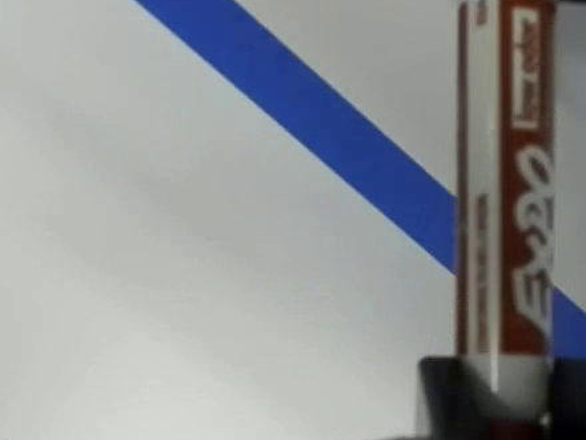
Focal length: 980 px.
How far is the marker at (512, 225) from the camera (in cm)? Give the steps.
Real span ≈ 1.6 cm
Endpoints: (457, 224), (553, 226)
Span in the image = √((553 − 457)² + (226 − 224)²) = 96 px
Depth = focal length × real span ÷ span in the image = 980 × 1.6 ÷ 96 = 16.3 cm
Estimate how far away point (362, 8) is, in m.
0.299
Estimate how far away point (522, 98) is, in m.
0.163
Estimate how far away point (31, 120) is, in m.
0.349
